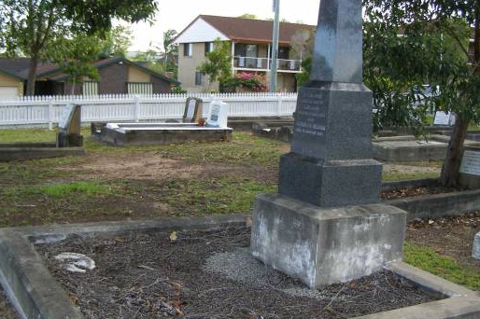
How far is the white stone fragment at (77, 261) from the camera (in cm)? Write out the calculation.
Opposite edges: (55, 259), (95, 262)
Actual span ≈ 33.6 cm
Span in the image = √((95 − 55)² + (262 − 259)²) = 40 px
Focal length ≈ 580 px
Depth = focal length × actual span ÷ span in the image = 580 × 33.6 ÷ 40 = 487.2 cm
